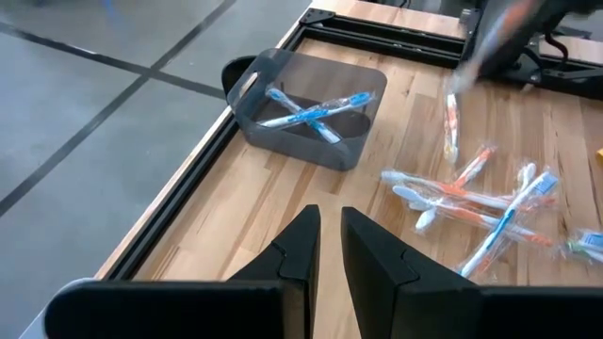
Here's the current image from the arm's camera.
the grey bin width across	20.0cm
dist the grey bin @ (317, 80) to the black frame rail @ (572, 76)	41.9cm
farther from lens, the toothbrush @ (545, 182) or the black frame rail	The black frame rail
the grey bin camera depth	48.7cm
